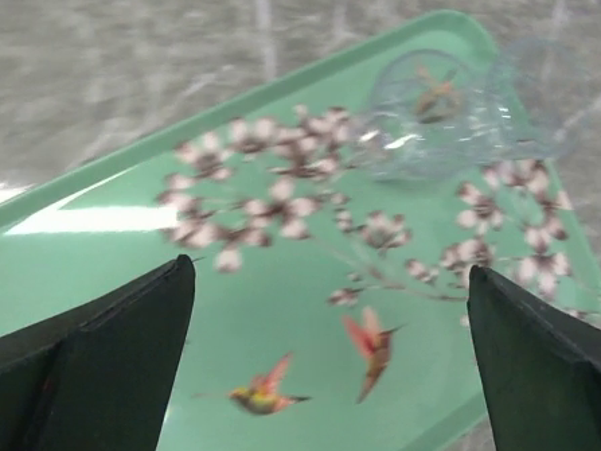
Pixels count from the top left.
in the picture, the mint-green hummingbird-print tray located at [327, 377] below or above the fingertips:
below
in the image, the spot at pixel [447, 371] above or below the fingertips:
below
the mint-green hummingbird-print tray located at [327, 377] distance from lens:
395 mm
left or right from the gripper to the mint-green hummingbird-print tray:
left
